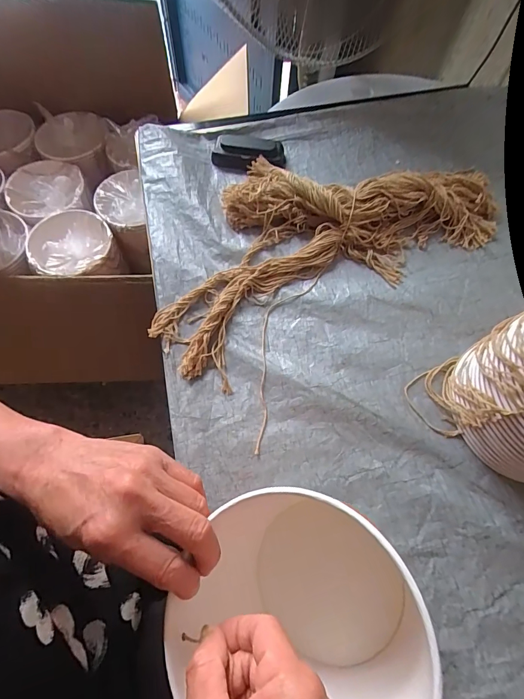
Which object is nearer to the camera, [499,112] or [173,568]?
[173,568]

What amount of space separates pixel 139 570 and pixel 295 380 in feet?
0.84

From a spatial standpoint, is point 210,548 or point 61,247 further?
point 61,247

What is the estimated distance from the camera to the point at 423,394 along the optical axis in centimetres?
42.6

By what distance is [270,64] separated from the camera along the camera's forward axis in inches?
43.60

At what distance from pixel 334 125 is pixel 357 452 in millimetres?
533

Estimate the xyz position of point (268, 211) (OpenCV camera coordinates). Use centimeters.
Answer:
(1.0, -19.2, 50.4)

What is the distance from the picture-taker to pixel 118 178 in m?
0.80

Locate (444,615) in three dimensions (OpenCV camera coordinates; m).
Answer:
(0.172, 0.251, 0.341)

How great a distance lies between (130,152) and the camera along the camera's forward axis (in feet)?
2.64

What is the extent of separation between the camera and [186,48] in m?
1.48

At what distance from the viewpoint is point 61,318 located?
0.72 meters

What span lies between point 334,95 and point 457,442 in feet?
2.07

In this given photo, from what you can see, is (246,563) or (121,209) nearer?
(246,563)

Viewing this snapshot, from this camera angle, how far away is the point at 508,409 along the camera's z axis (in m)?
0.33

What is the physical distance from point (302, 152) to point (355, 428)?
1.458ft

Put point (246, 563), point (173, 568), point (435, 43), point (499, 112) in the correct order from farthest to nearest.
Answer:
point (435, 43) → point (499, 112) → point (246, 563) → point (173, 568)

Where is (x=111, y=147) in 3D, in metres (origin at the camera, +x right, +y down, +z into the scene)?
(-0.338, -0.453, 0.812)

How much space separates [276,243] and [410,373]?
0.810 feet

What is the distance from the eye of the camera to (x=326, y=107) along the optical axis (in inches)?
24.55

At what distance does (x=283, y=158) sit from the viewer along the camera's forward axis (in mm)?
569

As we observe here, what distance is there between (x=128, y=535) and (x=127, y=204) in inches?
27.80

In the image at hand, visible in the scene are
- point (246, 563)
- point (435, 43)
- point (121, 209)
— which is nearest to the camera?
point (246, 563)
